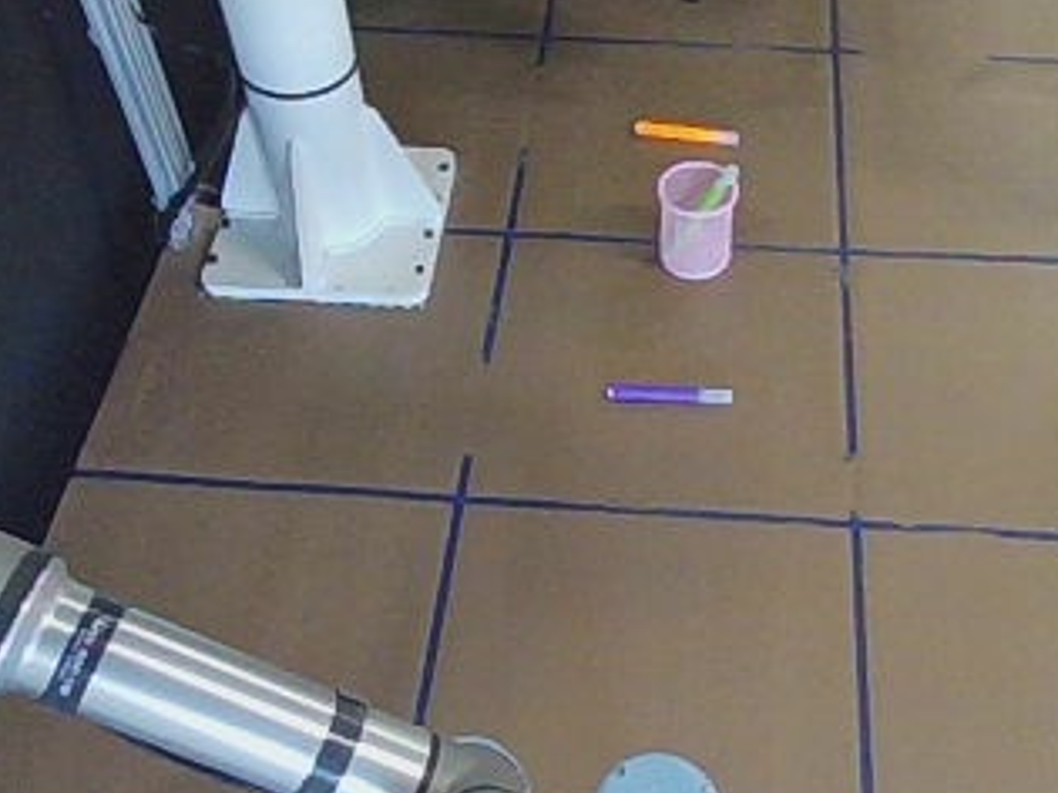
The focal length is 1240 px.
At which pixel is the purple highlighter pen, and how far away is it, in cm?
(646, 394), 133.1 cm
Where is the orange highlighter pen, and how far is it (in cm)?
(659, 129), 158.7 cm
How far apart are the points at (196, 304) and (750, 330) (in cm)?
62.8
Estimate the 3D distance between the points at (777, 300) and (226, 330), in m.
0.62
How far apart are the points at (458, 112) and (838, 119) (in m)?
0.49
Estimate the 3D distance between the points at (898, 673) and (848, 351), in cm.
40.6
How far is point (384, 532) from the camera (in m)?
1.23
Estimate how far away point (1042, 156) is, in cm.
156.7
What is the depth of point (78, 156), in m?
1.42
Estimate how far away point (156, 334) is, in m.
1.39
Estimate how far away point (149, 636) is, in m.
0.76
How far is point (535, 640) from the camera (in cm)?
116.0
